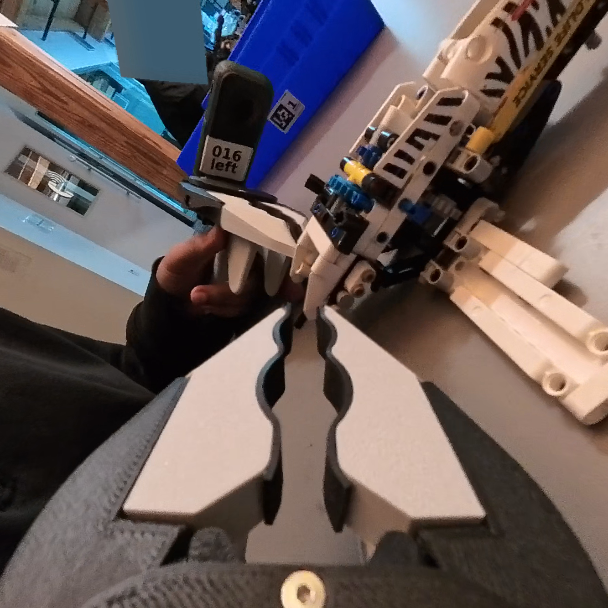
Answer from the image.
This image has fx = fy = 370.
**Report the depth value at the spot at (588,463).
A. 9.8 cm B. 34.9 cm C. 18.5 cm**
A.

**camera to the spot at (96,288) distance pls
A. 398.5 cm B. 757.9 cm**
A.

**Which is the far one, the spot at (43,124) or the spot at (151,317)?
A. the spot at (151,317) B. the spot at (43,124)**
B.

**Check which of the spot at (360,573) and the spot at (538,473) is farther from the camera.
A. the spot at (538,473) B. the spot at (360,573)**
A.

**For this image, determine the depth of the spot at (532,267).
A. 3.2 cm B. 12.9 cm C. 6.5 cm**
B.

